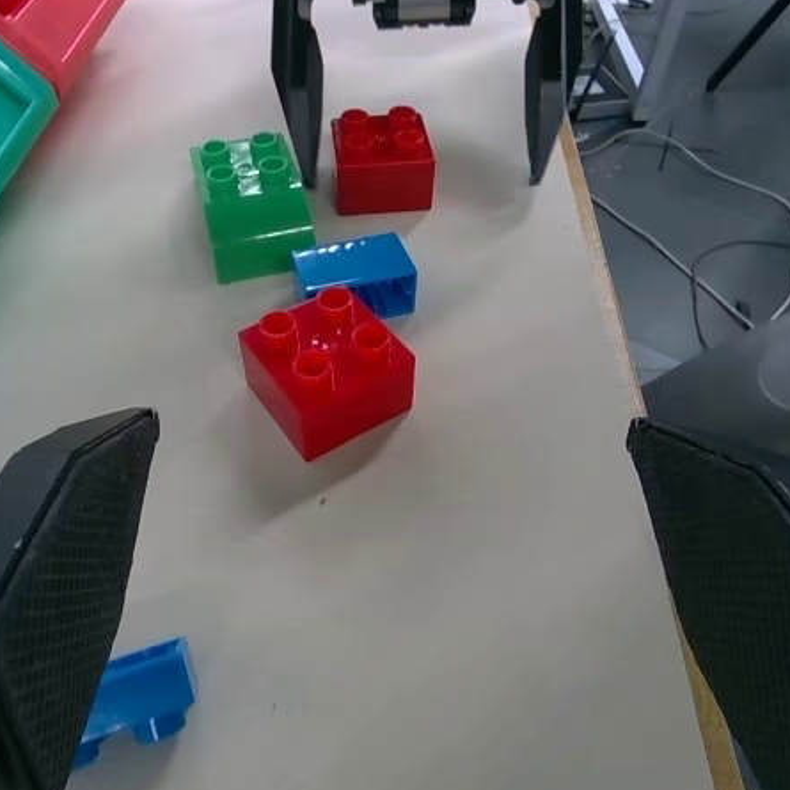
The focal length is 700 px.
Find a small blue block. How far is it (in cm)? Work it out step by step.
Position in the image: (373, 267)
Edges: (296, 290), (415, 270)
Apparent size = sqrt((415 - 296)^2 + (290 - 270)^2) = 121 px
Physical size ≈ 3.5 cm
Distance from the camera = focal length * physical size / apparent size = 700 * 3.5 / 121 = 20.2 cm
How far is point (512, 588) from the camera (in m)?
0.151
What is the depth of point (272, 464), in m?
0.178
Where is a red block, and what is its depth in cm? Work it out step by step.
Position in the image: (331, 371)
Edges: (299, 306), (362, 432)
Apparent size = sqrt((362 - 299)^2 + (432 - 306)^2) = 141 px
Physical size ≈ 3.6 cm
Distance from the camera = focal length * physical size / apparent size = 700 * 3.6 / 141 = 17.9 cm
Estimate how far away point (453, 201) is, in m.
0.246
